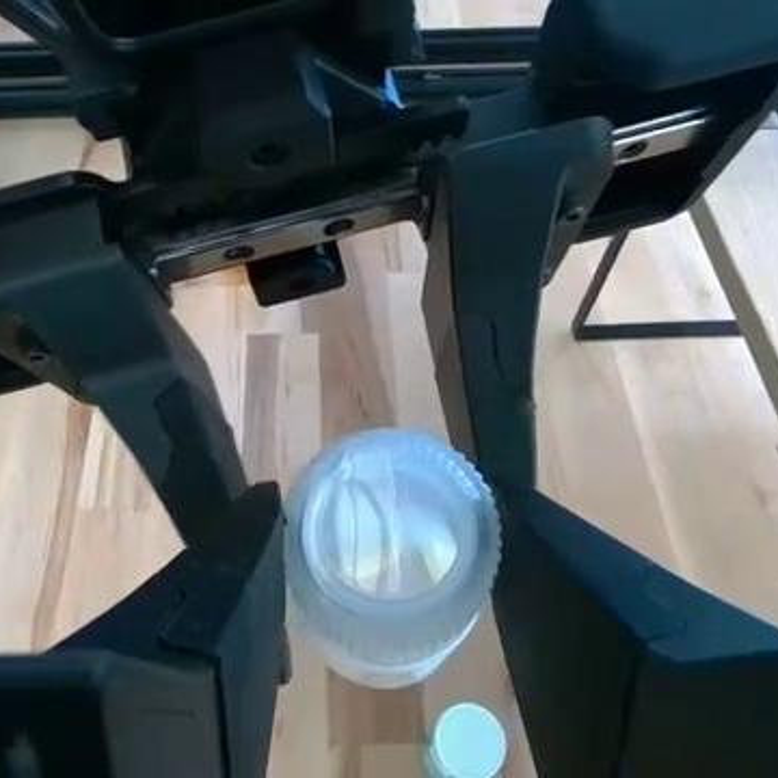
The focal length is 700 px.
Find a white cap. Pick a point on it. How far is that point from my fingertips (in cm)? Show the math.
Where the fingertips would meet: at (390, 508), depth ≈ 10.9 cm
White cap: at (483, 746), depth ≈ 25.3 cm
Ahead = object depth − fingertip depth = 25.3 − 10.9 = 14.4 cm
Right of the fingertips ≈ 4.8 cm
Down from the fingertips ≈ 11.2 cm
Straight-line distance = √(ahead² + right² + down²) = √(14.4² + 4.8² + 11.2²) = 18.9 cm
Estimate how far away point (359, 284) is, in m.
0.450
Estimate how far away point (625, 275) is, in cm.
44.8
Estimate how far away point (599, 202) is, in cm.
15.7
